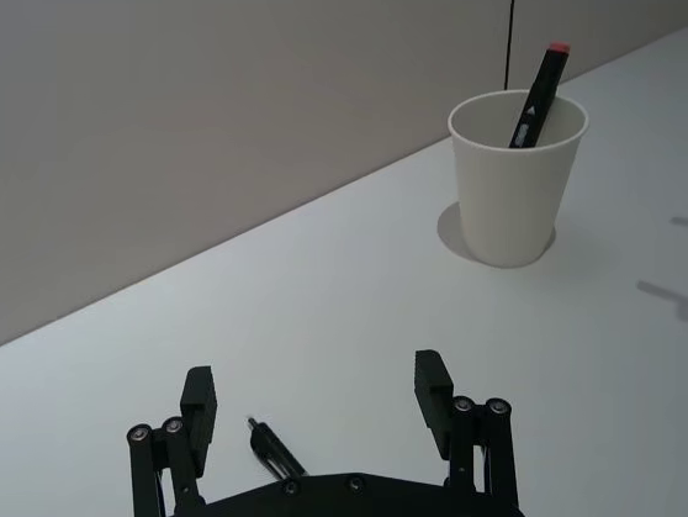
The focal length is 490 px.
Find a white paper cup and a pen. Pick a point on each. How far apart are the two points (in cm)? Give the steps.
White paper cup: at (511, 189), depth ≈ 31.5 cm
Pen: at (538, 103), depth ≈ 33.7 cm
Gap in the image plane ≈ 6.8 cm
Depth gap = 33.7 − 31.5 = 2.2 cm
Total distance = √(gap in the image plane² + depth gap²) = √(6.8² + 2.2²) = 7.1 cm
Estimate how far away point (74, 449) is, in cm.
30.3
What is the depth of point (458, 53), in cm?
48.4
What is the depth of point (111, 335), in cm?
37.9
